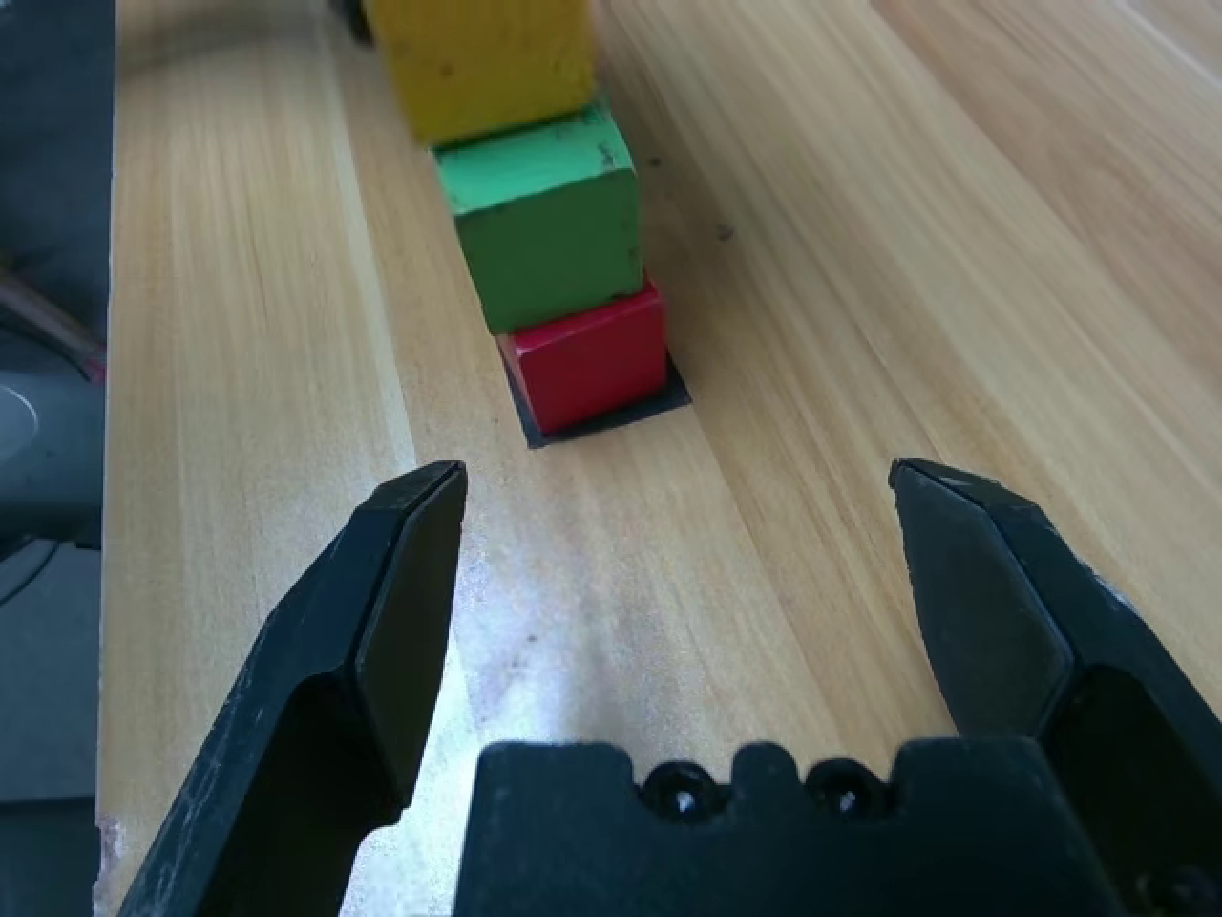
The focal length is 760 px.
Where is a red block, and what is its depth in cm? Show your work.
Position in the image: (590, 363)
Endpoints: (522, 389), (665, 331)
Size in pixels = sqrt((665 - 522)**2 + (389 - 331)**2) = 154 px
Physical size ~ 4.0 cm
Depth = focal length * physical size / size in pixels = 760 * 4.0 / 154 = 19.7 cm
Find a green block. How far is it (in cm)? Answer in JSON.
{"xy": [545, 224], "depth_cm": 15.9}
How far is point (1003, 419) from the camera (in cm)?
20.6
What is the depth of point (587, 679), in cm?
17.9
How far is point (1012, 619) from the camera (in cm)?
8.6
